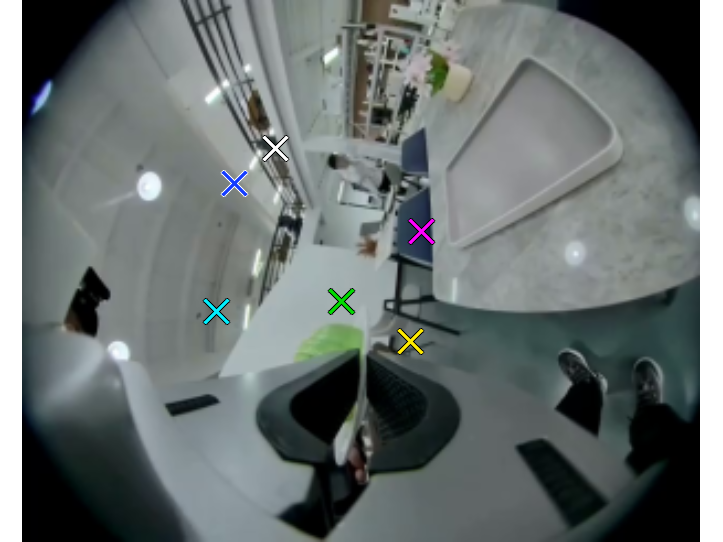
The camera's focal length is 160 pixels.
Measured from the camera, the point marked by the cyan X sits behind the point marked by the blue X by 0.8 metres.
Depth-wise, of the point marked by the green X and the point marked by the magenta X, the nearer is the point marked by the magenta X.
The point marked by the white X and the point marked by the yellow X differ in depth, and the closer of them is the point marked by the yellow X.
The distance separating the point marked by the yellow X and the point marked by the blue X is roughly 6.5 metres.
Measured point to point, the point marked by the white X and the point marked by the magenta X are 4.4 metres apart.
